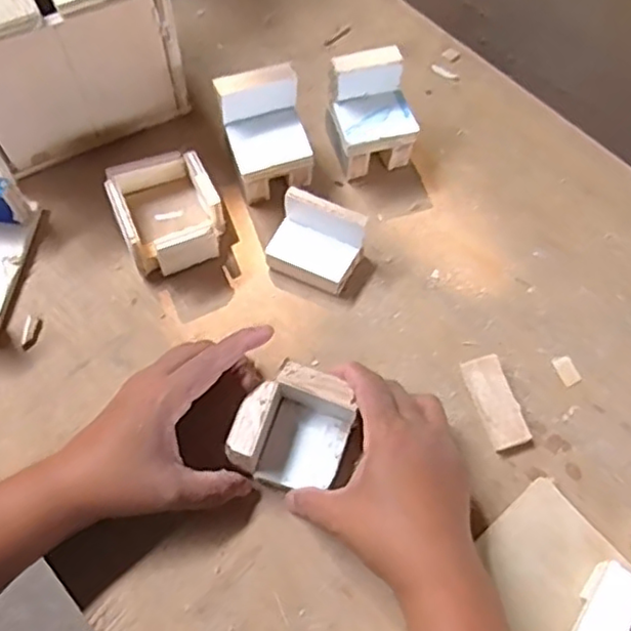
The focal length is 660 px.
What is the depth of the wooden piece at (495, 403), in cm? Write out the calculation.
Edge pixels: (476, 358), (515, 447)
Actual size ≈ 6.7 cm
Size in pixels = sqrt((515 - 476)^2 + (447 - 358)^2) = 97 px
Depth = focal length * actual size / size in pixels = 660 * 6.7 / 97 = 45.6 cm
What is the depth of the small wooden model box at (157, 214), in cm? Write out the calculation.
Edge pixels: (148, 157), (190, 268)
Actual size ≈ 8.9 cm
Size in pixels = sqrt((190 - 148)^2 + (268 - 157)^2) = 119 px
Depth = focal length * actual size / size in pixels = 660 * 8.9 / 119 = 49.4 cm
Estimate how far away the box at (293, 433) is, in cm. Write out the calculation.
Edge pixels: (226, 439), (362, 438)
Actual size ≈ 8.7 cm
Size in pixels = sqrt((362 - 226)^2 + (439 - 438)^2) = 136 px
Depth = focal length * actual size / size in pixels = 660 * 8.7 / 136 = 42.2 cm
